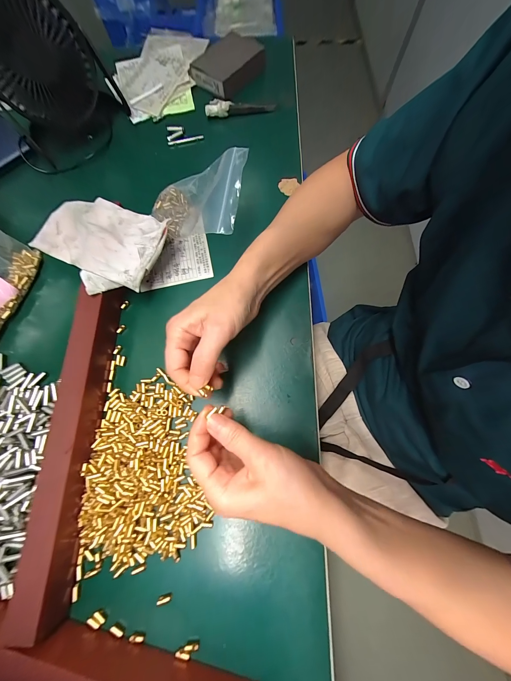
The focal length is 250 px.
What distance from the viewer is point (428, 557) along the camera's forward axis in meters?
0.18

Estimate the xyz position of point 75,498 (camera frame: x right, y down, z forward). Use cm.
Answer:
(-16.4, 14.4, 23.0)

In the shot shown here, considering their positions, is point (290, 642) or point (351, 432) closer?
point (290, 642)

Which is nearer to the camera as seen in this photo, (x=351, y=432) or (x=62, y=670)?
(x=62, y=670)

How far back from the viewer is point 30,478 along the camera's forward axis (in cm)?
24.1

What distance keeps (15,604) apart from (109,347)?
0.23m

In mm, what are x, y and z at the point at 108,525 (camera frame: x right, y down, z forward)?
(-131, 164, 223)

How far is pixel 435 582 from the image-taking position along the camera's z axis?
6.62 inches

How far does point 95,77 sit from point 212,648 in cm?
65.4

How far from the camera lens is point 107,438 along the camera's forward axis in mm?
248

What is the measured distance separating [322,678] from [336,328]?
42.6 centimetres

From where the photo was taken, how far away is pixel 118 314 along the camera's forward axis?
0.29 meters

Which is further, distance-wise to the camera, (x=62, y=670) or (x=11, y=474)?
(x=11, y=474)

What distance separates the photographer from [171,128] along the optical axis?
1.175 ft

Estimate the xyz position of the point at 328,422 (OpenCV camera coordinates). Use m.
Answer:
(0.130, 0.145, 0.447)

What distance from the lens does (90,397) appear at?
10.27 inches

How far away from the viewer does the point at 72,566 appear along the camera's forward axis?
0.732 ft

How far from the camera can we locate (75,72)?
0.32m

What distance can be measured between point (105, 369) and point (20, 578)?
0.19 m

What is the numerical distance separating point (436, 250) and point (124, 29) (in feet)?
6.60

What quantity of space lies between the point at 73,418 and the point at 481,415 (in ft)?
1.17

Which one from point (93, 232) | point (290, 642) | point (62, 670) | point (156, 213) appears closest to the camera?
point (62, 670)

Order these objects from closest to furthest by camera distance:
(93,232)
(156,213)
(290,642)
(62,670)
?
1. (62,670)
2. (290,642)
3. (93,232)
4. (156,213)
